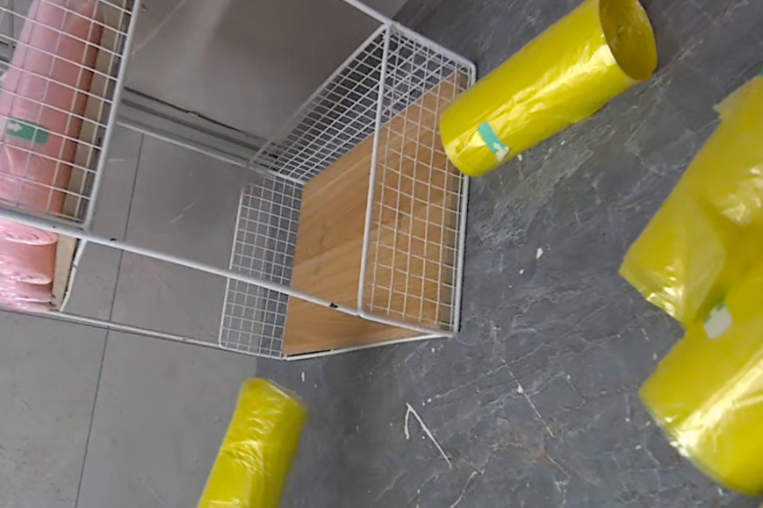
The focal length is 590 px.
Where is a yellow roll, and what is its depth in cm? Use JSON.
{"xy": [588, 58], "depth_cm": 30.0}
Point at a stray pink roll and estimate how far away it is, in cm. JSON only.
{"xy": [9, 259], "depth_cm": 40.4}
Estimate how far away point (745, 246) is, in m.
0.213
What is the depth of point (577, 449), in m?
0.310
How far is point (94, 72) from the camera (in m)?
0.311
